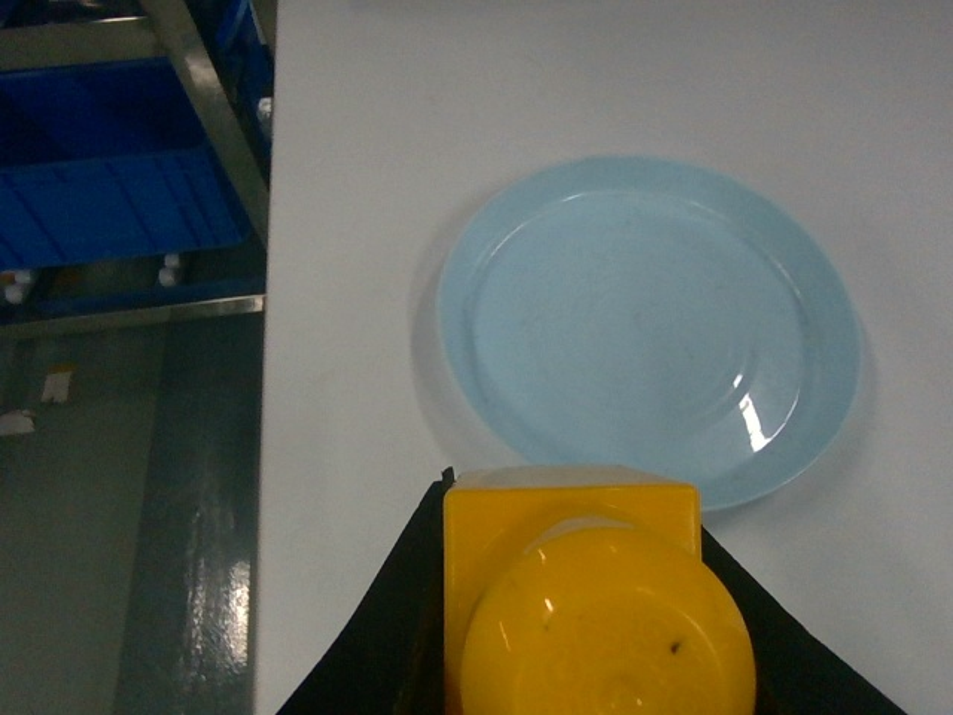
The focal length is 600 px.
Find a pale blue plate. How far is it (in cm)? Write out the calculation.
Location: (655, 321)
Edges: (444, 269), (858, 380)
Size in the image = sqrt((858 - 444)**2 + (380 - 269)**2) = 429 px
Actual size ~ 19.0 cm
Distance from the camera = focal length * actual size / size in the image = 600 * 19.0 / 429 = 26.6 cm
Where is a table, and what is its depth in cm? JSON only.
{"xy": [356, 222], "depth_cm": 31.1}
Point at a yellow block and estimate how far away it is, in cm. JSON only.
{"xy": [590, 596], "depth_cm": 6.0}
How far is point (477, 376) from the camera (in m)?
0.259
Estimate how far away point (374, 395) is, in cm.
26.0
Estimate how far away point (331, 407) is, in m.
0.258
